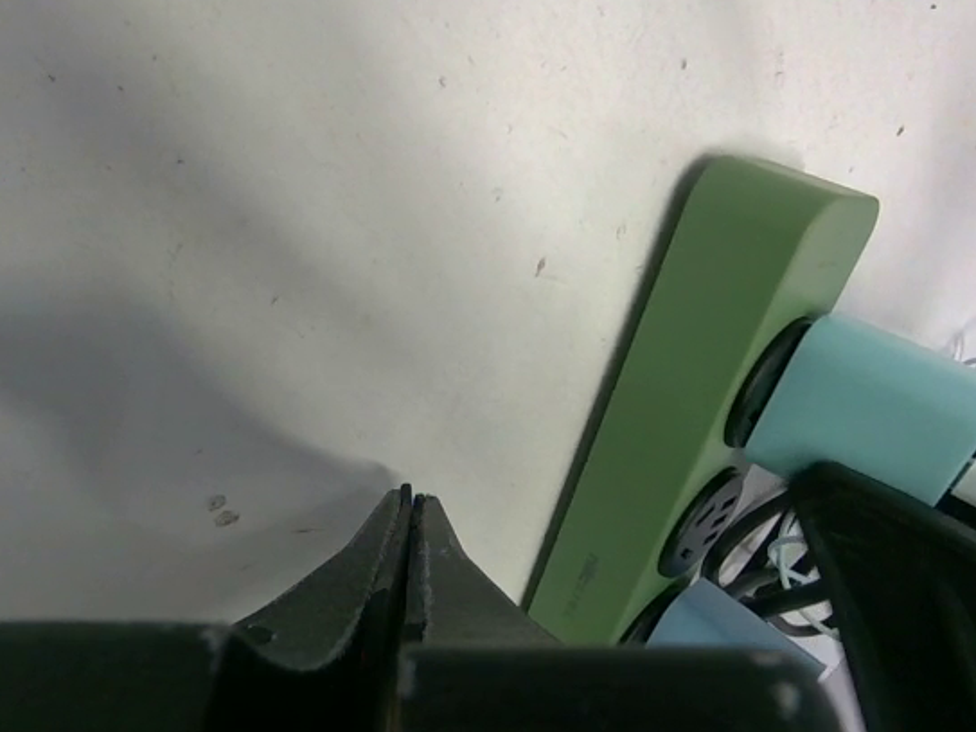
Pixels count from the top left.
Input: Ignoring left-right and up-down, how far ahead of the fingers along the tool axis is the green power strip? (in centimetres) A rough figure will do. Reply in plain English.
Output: Close to 4 cm.
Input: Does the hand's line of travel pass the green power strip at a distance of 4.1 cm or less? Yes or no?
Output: no
